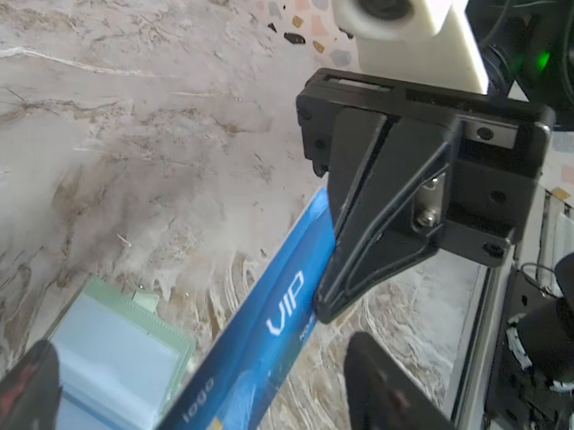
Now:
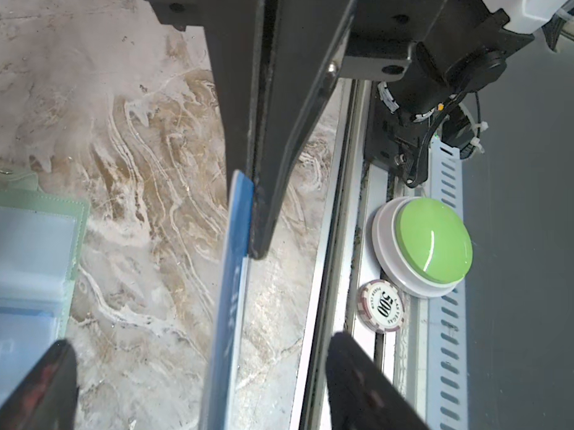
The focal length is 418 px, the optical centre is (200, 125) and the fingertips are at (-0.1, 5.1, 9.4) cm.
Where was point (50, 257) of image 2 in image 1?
[148, 382]
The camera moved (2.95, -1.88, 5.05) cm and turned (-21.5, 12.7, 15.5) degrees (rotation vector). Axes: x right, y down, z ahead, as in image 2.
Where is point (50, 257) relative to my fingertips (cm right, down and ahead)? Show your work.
Same point in image 1: (148, 382)
Lens distortion: small, but non-square pixels can throw off triangulation
Estimated depth ≈ 30.5 cm
Right of the camera ≈ -10.9 cm
Down from the camera ≈ 8.9 cm
Offset = (right, down, depth) - fingertips = (-10.9, 8.9, 30.5) - (-0.1, 5.1, 9.4) = (-10.8, 3.8, 21.1) cm
Is that point where the fingertips would close? no
